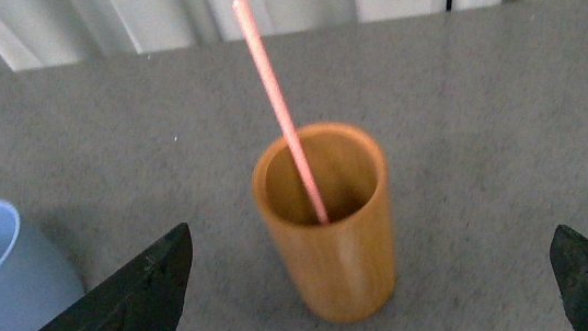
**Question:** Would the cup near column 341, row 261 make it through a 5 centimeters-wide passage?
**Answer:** no

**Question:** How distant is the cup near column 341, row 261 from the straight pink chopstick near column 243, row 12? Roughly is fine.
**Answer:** 16 centimeters

